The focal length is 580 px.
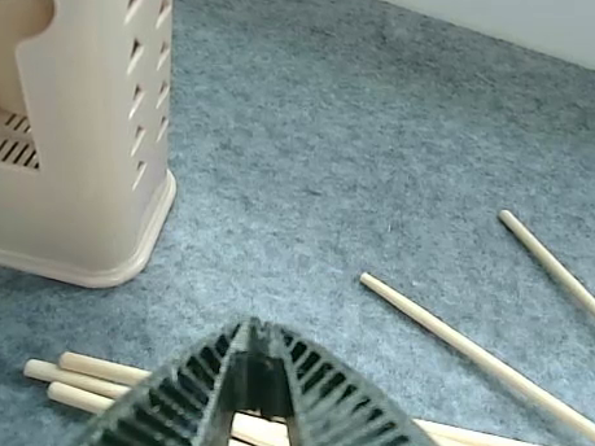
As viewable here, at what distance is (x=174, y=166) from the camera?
275 millimetres

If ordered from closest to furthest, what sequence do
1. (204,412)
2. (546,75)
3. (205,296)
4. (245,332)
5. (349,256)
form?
(204,412) → (245,332) → (205,296) → (349,256) → (546,75)

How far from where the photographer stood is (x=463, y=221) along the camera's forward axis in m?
0.28

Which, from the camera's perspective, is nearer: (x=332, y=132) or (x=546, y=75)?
(x=332, y=132)

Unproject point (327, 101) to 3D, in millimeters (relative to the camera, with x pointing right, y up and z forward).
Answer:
(17, 69, 331)

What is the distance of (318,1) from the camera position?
1.337ft

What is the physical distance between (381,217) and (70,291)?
0.459 feet

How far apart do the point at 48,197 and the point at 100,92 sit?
49mm

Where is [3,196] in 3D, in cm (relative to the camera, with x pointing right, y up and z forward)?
(-9.9, 0.9, 19.7)

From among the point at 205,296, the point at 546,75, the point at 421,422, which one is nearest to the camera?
the point at 421,422

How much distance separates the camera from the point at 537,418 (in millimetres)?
219

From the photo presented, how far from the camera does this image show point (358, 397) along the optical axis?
10.0cm

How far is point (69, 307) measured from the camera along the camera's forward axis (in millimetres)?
216

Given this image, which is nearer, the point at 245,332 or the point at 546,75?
the point at 245,332

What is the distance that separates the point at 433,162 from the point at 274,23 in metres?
0.15

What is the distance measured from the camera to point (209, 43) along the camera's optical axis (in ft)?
1.15

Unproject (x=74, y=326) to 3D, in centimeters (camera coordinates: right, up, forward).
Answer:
(-8.0, -3.7, 21.1)

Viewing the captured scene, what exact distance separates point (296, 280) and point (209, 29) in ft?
0.64

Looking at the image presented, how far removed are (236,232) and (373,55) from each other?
0.18 meters

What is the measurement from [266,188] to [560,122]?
199 mm

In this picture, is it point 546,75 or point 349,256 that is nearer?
point 349,256

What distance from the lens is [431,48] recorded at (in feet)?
1.28

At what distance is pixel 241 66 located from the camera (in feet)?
1.11
